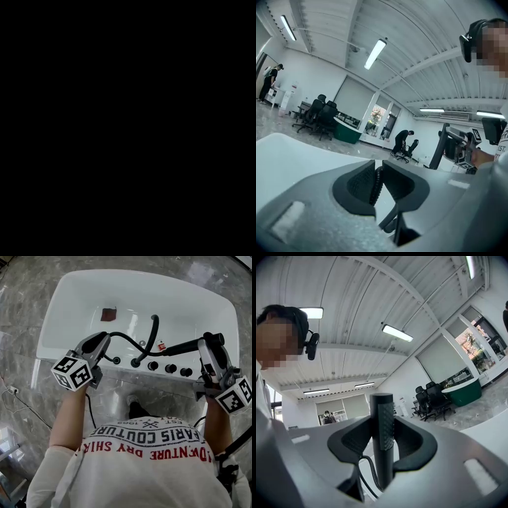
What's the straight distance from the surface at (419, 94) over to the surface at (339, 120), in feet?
11.1
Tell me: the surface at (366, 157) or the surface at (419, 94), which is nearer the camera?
surface at (366, 157)
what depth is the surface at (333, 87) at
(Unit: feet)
8.2
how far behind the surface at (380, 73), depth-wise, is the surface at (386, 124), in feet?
5.7
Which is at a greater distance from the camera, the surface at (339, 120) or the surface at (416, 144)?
surface at (416, 144)
